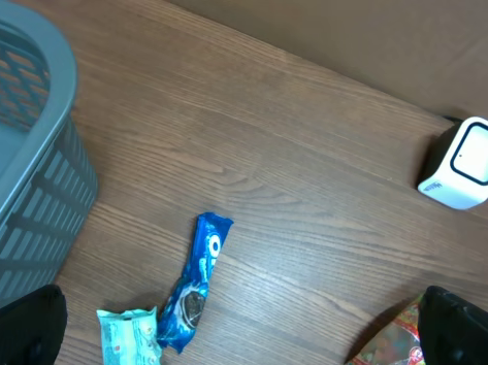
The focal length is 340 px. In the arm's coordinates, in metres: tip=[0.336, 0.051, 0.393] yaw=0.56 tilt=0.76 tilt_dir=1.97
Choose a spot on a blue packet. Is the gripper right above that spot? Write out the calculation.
Blue packet: at (182, 312)
Where the gripper would land: (194, 290)
Offset right in the picture ≈ -0.015 m
Offset up in the picture ≈ -0.027 m
Picture right, in the arm's axes = (cos(yaw), sin(yaw)) = (cos(0.56), sin(0.56)) = (0.847, 0.531)
Picture up, in the arm's axes = (-sin(yaw), cos(yaw)) = (-0.531, 0.847)
Move = offset right * picture right + offset up * picture up = -0.015 * (0.847, 0.531) + (-0.027) * (-0.531, 0.847) = (0.002, -0.031) m
Goal = tip + move = (0.336, 0.051) + (0.002, -0.031) = (0.338, 0.020) m
Length of the move = sqrt(0.002^2 + (-0.031)^2) = 0.031 m
Lined up (within 0.02 m)? 0.031 >= 0.02, so no
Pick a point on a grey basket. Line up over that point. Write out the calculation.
Grey basket: at (1, 176)
Where the gripper would land: (194, 290)
Offset right in the picture ≈ -0.139 m
Offset up in the picture ≈ 0.074 m
Picture right, in the arm's axes = (cos(yaw), sin(yaw)) = (cos(0.56), sin(0.56)) = (0.847, 0.531)
Picture up, in the arm's axes = (-sin(yaw), cos(yaw)) = (-0.531, 0.847)
Move = offset right * picture right + offset up * picture up = -0.139 * (0.847, 0.531) + 0.074 * (-0.531, 0.847) = (-0.157, -0.011) m
Goal = tip + move = (0.336, 0.051) + (-0.157, -0.011) = (0.179, 0.040) m
Length of the move = sqrt((-0.157)^2 + (-0.011)^2) = 0.157 m
Lined up to begin with (within 0.02 m)? 0.157 >= 0.02, so no
